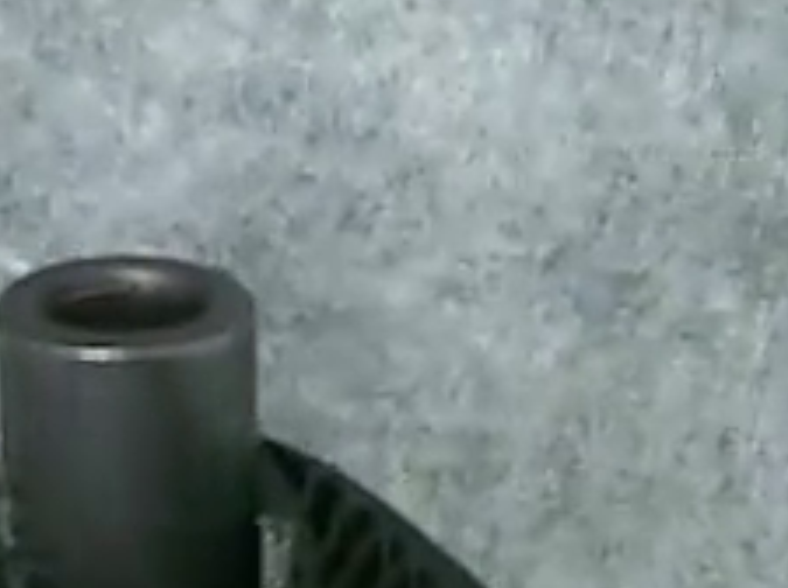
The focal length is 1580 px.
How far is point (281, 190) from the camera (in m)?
0.142
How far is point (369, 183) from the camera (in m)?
0.144
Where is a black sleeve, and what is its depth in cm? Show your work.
Pixel: (127, 407)
Edge pixels: (14, 525), (256, 516)
Apparent span = sqrt((256 - 14)**2 + (525 - 516)**2) = 242 px
Physical span ~ 1.7 cm
Distance from the camera = focal length * physical span / apparent span = 1580 * 1.7 / 242 = 11.1 cm
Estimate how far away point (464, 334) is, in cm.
14.6
